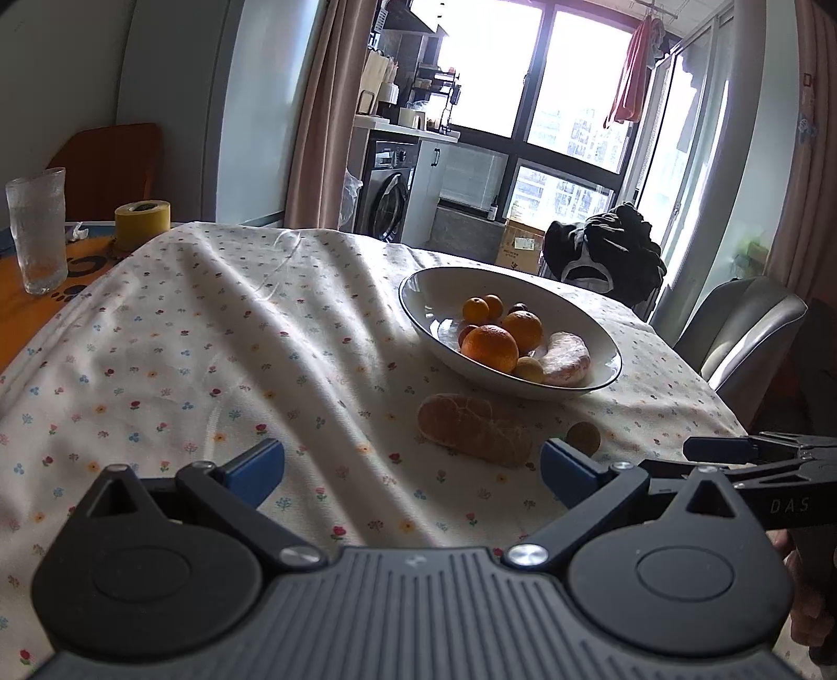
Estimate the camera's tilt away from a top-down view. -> roughly 60°
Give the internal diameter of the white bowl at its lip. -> roughly 0.197 m
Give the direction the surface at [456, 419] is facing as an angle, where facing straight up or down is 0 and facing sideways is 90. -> roughly 37°
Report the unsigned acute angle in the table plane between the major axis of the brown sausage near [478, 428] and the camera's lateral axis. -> roughly 15°
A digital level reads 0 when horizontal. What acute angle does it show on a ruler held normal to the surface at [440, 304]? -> roughly 54°
